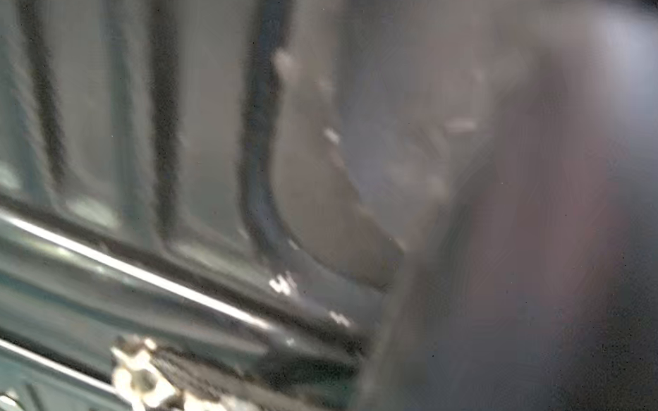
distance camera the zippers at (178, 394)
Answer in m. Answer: About 0.090 m
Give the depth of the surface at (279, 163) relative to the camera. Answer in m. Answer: About 0.069 m
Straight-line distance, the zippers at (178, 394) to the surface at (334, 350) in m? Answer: About 0.034 m
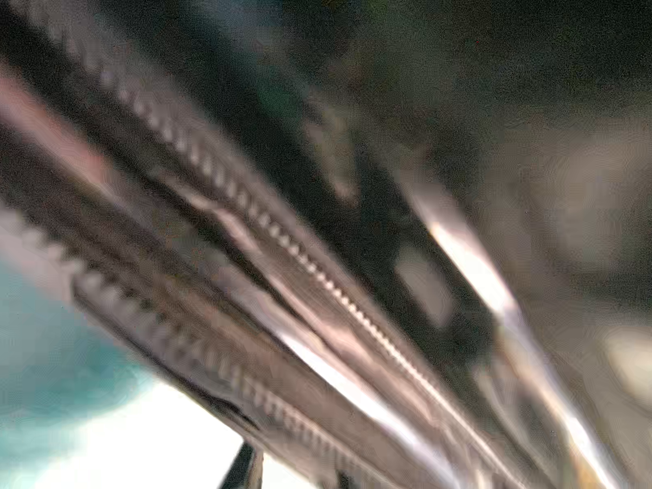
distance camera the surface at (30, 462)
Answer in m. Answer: About 0.098 m
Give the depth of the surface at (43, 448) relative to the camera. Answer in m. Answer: About 0.100 m
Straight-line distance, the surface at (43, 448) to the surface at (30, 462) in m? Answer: About 0.006 m
